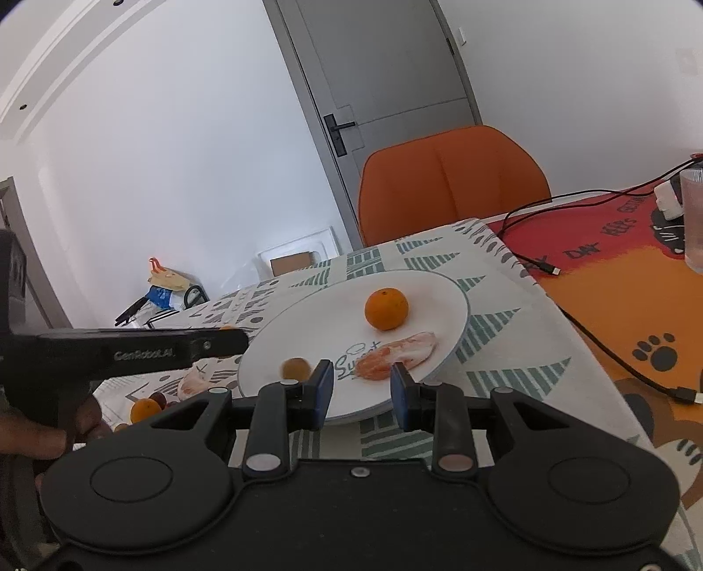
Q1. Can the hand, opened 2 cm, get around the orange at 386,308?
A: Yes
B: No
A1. B: No

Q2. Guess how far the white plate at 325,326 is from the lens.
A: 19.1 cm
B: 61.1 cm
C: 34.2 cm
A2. C: 34.2 cm

